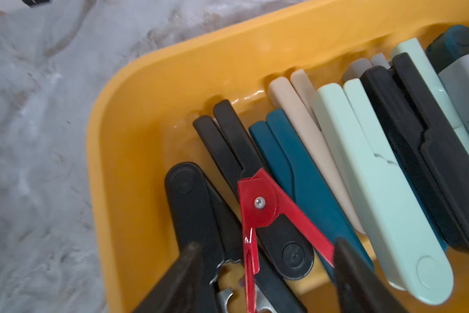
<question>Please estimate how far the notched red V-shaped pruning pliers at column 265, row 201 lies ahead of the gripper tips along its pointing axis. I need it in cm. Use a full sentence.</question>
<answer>The notched red V-shaped pruning pliers at column 265, row 201 lies ahead of the gripper tips, along the gripper axis, by 3.6 cm.</answer>
